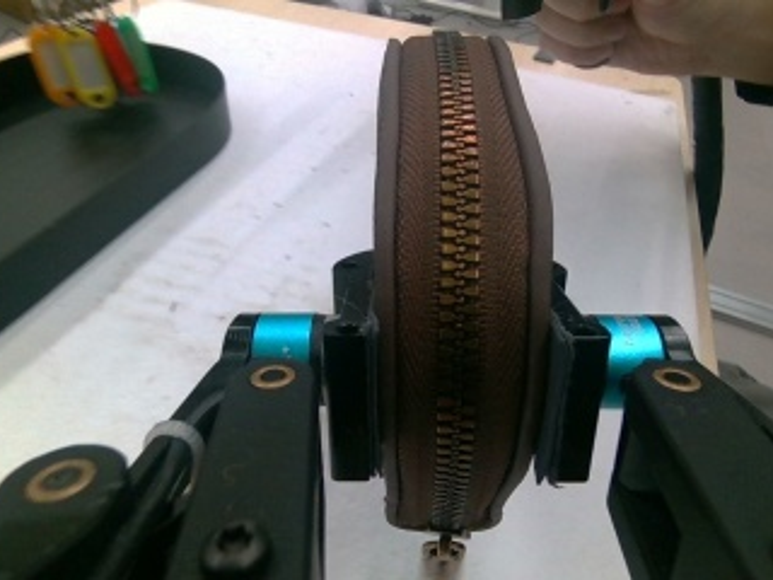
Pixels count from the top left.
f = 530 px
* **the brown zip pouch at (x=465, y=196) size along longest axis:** 9.1 cm
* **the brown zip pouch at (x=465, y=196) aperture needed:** 2.6 cm
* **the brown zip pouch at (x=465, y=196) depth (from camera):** 7.4 cm
